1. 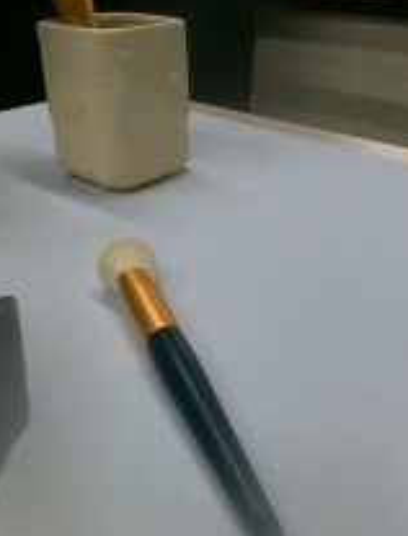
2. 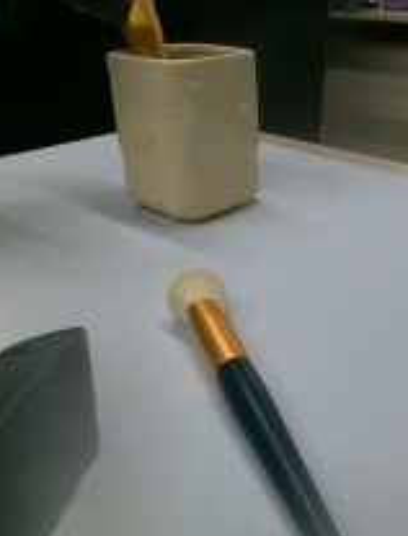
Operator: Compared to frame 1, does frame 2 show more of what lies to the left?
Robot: Yes
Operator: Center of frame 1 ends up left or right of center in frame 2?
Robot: Right
